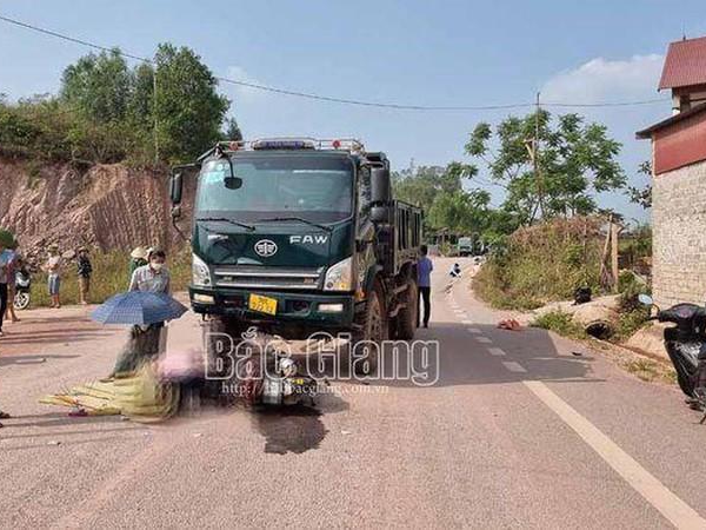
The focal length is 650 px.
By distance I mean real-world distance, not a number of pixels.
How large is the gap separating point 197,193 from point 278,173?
1026mm

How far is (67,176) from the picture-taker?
30356 mm

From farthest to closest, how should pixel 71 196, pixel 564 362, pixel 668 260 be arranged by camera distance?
pixel 71 196 > pixel 668 260 > pixel 564 362

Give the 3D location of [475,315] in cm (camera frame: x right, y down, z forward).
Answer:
(304, 124, 1626)

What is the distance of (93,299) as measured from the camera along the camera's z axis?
17294 mm

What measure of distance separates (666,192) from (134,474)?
12.1 m

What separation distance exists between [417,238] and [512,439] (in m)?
7.27

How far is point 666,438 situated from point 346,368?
3722 mm

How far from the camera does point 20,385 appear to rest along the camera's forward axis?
699 centimetres

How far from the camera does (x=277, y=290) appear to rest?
698 centimetres

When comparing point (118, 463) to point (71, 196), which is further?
point (71, 196)

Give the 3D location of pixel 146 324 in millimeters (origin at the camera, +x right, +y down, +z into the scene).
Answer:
(-1964, 565, 6082)

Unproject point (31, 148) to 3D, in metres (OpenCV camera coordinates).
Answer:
(-15.13, -5.45, 29.82)

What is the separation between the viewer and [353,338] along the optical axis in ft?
25.0

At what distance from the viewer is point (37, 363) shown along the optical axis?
8.45 m

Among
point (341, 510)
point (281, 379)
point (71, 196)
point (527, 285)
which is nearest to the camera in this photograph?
point (341, 510)

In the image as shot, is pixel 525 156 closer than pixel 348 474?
No

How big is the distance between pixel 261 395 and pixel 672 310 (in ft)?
13.6

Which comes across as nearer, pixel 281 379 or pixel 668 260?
pixel 281 379

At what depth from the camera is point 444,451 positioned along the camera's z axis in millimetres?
4948

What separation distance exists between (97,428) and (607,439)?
421 cm

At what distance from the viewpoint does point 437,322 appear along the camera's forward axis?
1461cm

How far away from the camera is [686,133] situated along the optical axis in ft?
40.1
